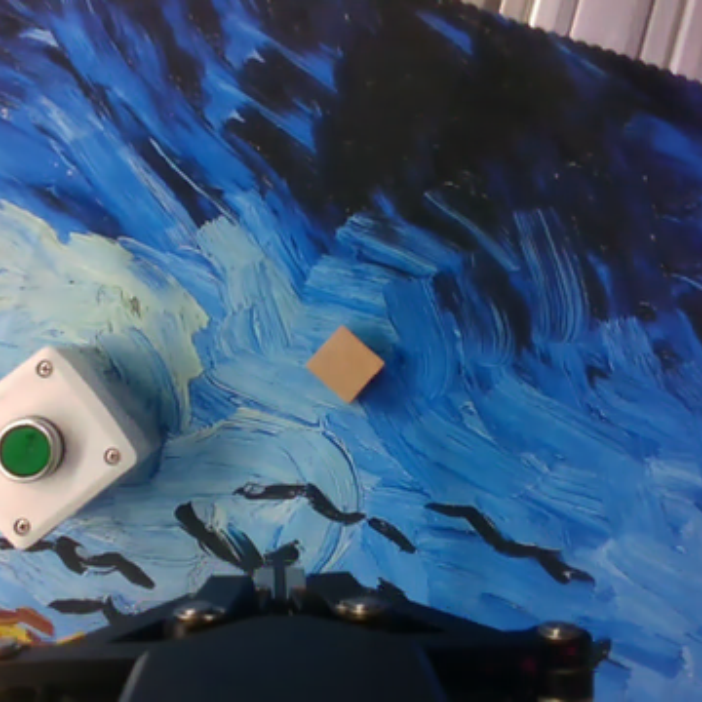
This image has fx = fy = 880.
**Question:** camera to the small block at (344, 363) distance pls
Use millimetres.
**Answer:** 452

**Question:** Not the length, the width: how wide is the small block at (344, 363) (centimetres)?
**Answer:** 2.9

